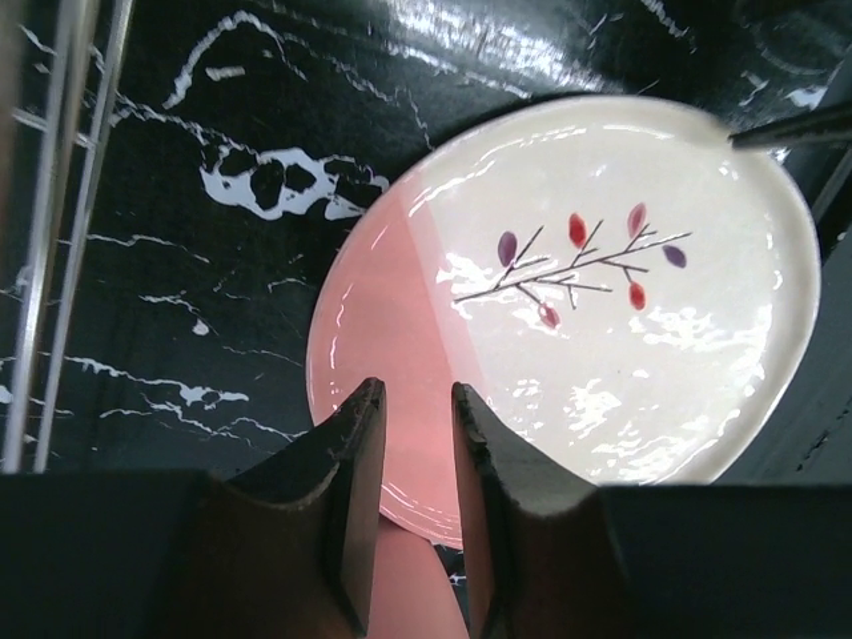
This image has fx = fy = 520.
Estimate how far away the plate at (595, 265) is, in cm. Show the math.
True span ≈ 20.4 cm
Opposite edges: (307, 376), (815, 243)
Apparent span = √((815 - 307)² + (376 - 243)²) = 525 px
Depth = focal length · true span / apparent span = 520 · 20.4 / 525 = 20.2 cm
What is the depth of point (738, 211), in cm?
19.4
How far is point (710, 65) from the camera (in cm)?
17.6
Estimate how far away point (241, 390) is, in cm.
21.2
